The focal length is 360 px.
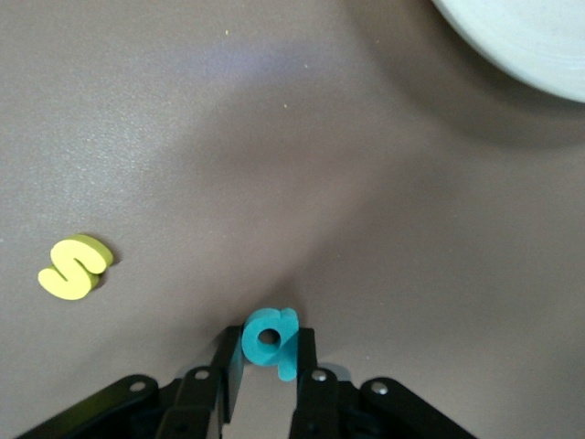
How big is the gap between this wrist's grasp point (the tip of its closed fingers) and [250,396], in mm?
24

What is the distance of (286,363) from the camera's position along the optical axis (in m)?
0.15

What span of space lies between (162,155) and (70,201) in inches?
1.58

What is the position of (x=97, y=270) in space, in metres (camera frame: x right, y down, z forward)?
(-0.077, 0.019, 0.137)

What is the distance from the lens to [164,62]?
13.2cm

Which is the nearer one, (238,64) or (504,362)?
(238,64)

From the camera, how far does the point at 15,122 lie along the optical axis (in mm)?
130

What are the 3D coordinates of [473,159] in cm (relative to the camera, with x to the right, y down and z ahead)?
(7.7, -2.7, 15.2)

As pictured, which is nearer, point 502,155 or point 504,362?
point 502,155

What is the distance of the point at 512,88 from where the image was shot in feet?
0.48

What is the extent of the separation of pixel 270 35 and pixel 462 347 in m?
0.17

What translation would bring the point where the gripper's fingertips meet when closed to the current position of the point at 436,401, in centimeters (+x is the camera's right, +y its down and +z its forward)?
(8.2, 3.2, 1.3)

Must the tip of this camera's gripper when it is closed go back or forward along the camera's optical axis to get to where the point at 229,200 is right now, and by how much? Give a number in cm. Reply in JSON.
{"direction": "back", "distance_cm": 1.9}

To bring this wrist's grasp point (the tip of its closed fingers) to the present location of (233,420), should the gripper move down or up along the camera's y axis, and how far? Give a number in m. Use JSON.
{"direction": "down", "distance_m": 0.034}

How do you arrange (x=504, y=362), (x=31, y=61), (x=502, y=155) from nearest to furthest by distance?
(x=31, y=61), (x=502, y=155), (x=504, y=362)

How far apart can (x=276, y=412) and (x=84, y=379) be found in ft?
0.29

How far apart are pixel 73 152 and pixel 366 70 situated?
0.12m

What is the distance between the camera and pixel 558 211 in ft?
0.53

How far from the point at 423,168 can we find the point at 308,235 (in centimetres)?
5.7

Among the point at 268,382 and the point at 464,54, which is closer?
the point at 464,54

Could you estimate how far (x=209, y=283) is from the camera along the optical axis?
151 mm

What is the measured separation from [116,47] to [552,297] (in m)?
0.22

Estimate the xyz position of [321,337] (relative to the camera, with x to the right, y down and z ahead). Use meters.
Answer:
(0.012, 0.053, 0.162)

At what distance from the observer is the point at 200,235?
146 mm

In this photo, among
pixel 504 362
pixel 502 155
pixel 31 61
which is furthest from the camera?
pixel 504 362

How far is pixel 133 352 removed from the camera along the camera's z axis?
15.3 centimetres

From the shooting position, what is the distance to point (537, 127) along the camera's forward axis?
15.2 centimetres
